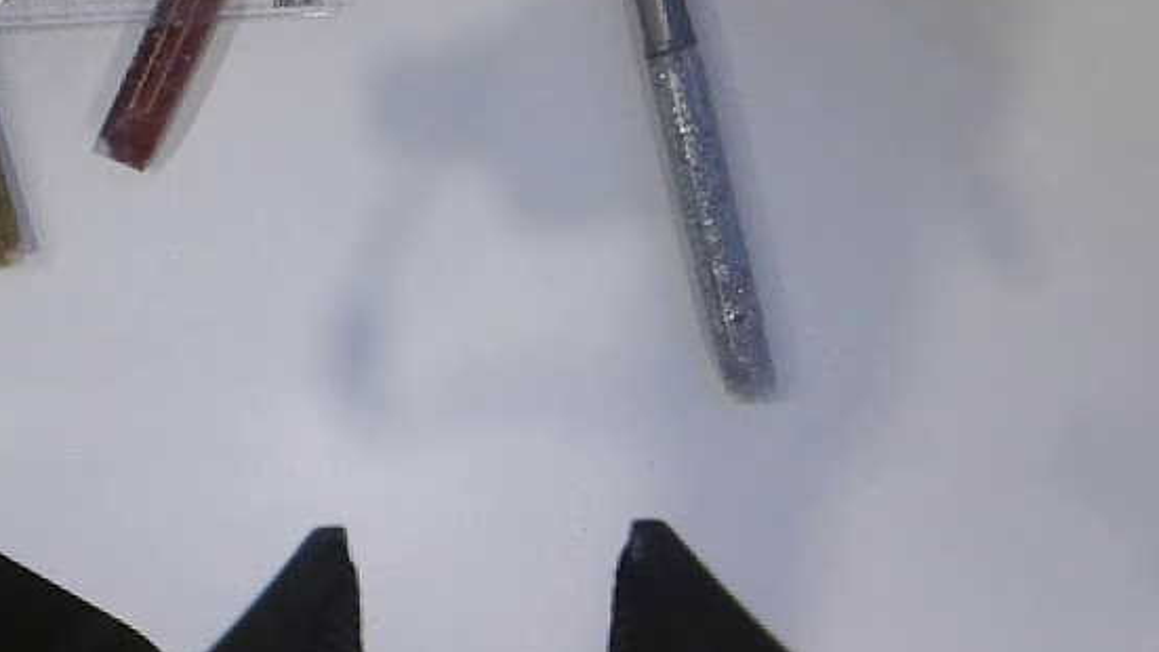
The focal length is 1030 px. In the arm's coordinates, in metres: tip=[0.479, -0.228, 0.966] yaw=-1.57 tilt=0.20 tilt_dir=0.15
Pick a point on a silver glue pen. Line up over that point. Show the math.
Silver glue pen: at (697, 156)
Spot straight below the gripper: (487, 287)
Error right in the picture ≈ 0.056 m
Error up in the picture ≈ 0.037 m
Picture right, in the arm's axes = (cos(yaw), sin(yaw)) = (cos(-1.57), sin(-1.57)) = (0.001, -1.000)
Picture up, in the arm's axes = (-sin(yaw), cos(yaw)) = (1.000, 0.001)
Move = error right × picture right + error up × picture up = 0.056 × (0.001, -1.000) + 0.037 × (1.000, 0.001) = (0.037, -0.056) m
Target = tip + move = (0.479, -0.228) + (0.037, -0.056) = (0.516, -0.284) m
Distance to move = √(0.037² + (-0.056)²) = 0.067 m
Lined up before moving (within 0.02 m)? 0.067 ≥ 0.02, so no
